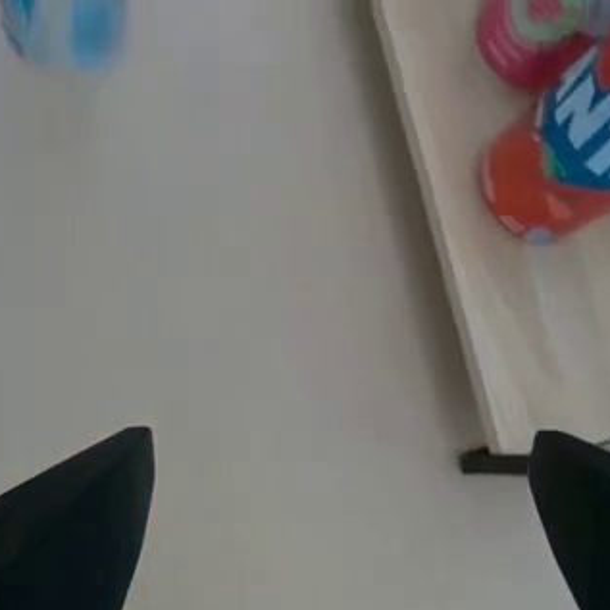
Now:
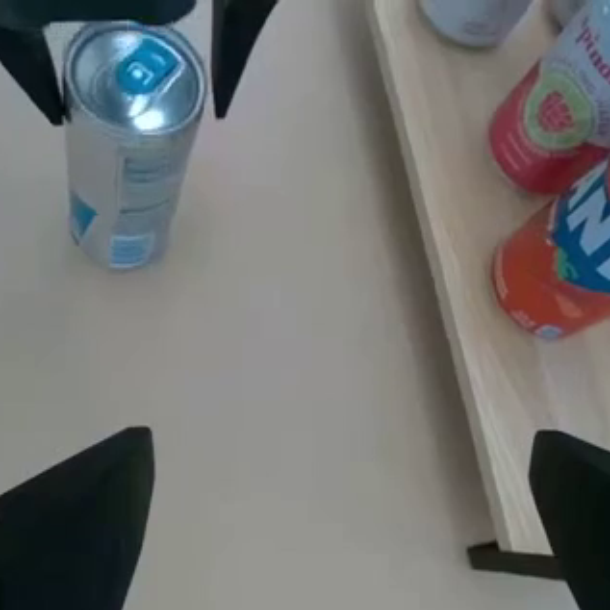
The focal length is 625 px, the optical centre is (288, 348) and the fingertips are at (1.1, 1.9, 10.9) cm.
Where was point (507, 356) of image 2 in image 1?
[495, 263]
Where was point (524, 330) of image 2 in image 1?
[512, 235]
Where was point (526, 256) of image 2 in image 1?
[513, 156]
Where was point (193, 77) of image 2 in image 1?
out of view
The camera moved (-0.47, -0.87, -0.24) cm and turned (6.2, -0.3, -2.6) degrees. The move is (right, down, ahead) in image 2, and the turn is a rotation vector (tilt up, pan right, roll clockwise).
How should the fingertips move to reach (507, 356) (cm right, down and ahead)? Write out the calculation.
Same point in image 1: (495, 263)
Lens distortion: small
Without the rotation = (495, 263) rotated by (-6.2, 0.3, 2.6) degrees = (499, 340)
Parallax in y = 340 - 356 = -16 px
Pixels from centre = 340 - 348 = -8 px
Depth = (focal length · move down - pixels from centre · move ahead) / parallax = (625 · (-0.87) - (-8) · (-0.24)) / (-16) = (-543.75 - 1.92) / (-16) = -545.67 / (-16) = 34.1 cm
Right of the camera = (x - centre x) · depth / focal length = (507 - 288) · 34.1 / 625 = 11.9 cm
Down from the camera = (y - centre y) · depth / focal length = (356 - 348) · 34.1 / 625 = 0.4 cm
Offset = (right, down, depth) - fingertips = (11.9, 0.4, 34.1) - (1.1, 1.9, 10.9) = (10.8, -1.5, 23.2) cm
Between the fingers? no
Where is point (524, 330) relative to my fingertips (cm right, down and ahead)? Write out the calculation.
Same point in image 1: (512, 235)
Lens distortion: small
Without the rotation = (512, 235) rotated by (-6.2, 0.3, 2.6) degrees = (516, 314)
Parallax in y = 314 - 330 = -16 px
Pixels from centre = 314 - 348 = -34 px
Depth = (focal length · move down - pixels from centre · move ahead) / parallax = (625 · (-0.87) - (-34) · (-0.24)) / (-16) = (-543.75 - 8.16) / (-16) = -551.91 / (-16) = 34.5 cm
Right of the camera = (x - centre x) · depth / focal length = (524 - 288) · 34.5 / 625 = 13.0 cm
Down from the camera = (y - centre y) · depth / focal length = (330 - 348) · 34.5 / 625 = -1.0 cm
Offset = (right, down, depth) - fingertips = (13.0, -1.0, 34.5) - (1.1, 1.9, 10.9) = (11.9, -2.9, 23.6) cm
Between the fingers? no
